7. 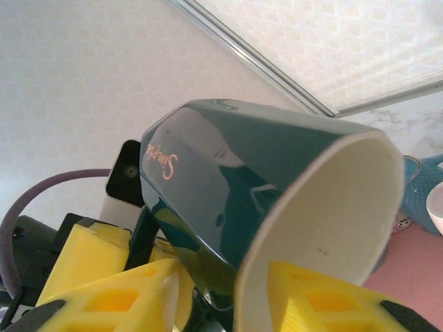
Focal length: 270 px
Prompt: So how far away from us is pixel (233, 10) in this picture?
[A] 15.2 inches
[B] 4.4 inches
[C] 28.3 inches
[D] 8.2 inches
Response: [C] 28.3 inches

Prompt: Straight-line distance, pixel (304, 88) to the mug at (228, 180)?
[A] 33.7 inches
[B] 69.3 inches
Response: [A] 33.7 inches

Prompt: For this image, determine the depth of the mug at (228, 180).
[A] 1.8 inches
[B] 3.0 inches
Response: [B] 3.0 inches

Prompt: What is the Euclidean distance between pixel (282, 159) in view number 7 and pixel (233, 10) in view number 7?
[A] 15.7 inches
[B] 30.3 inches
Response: [B] 30.3 inches

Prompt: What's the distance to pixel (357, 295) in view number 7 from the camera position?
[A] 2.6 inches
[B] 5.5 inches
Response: [A] 2.6 inches

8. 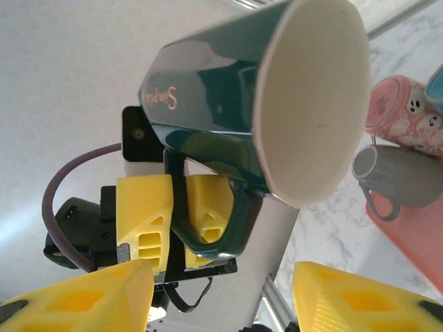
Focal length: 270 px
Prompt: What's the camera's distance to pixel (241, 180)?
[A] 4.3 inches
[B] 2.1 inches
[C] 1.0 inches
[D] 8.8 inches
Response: [A] 4.3 inches

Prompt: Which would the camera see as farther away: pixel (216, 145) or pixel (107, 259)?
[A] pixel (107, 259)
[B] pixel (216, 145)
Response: [A] pixel (107, 259)

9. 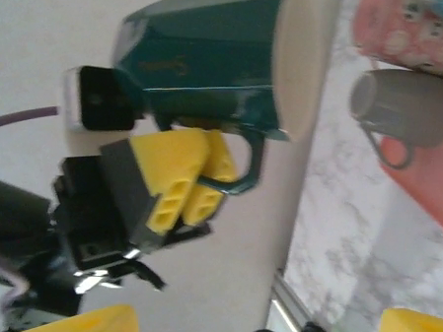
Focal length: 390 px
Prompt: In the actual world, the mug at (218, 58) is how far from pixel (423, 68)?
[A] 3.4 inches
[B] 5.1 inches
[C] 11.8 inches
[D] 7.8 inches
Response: [C] 11.8 inches

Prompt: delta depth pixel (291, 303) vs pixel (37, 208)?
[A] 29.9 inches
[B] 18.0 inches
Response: [B] 18.0 inches

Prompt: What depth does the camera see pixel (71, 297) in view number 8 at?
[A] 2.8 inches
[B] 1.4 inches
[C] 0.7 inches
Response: [A] 2.8 inches

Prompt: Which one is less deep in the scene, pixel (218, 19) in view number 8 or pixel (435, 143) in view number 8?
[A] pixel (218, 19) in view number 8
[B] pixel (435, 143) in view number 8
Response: [B] pixel (435, 143) in view number 8

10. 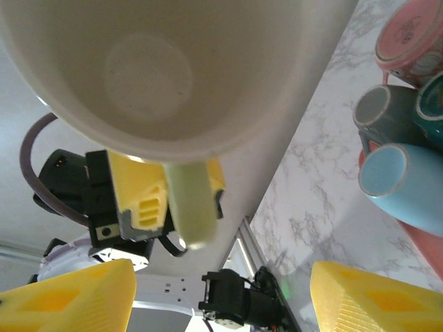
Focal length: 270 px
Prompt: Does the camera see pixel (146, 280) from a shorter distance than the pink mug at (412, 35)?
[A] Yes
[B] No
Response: [B] No

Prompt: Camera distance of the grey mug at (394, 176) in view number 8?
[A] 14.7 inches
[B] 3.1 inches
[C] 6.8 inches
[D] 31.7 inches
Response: [A] 14.7 inches

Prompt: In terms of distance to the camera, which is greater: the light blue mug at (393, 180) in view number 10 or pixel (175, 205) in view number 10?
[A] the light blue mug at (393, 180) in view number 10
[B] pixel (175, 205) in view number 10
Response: [A] the light blue mug at (393, 180) in view number 10

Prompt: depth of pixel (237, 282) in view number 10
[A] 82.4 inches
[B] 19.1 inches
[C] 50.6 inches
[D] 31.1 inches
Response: [B] 19.1 inches

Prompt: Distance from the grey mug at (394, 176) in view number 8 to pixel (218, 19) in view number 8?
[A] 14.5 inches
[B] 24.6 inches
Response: [B] 24.6 inches

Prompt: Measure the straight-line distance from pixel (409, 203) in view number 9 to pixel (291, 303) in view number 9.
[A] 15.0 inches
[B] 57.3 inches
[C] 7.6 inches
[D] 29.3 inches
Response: [A] 15.0 inches

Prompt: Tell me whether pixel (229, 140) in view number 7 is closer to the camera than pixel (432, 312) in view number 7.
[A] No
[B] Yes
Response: [B] Yes

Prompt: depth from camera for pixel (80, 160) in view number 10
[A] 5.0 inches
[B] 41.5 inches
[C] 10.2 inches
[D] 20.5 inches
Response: [C] 10.2 inches

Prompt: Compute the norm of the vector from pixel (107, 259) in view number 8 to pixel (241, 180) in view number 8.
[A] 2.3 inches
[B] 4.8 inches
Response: [B] 4.8 inches

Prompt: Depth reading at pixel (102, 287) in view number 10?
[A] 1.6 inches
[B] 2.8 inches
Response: [B] 2.8 inches

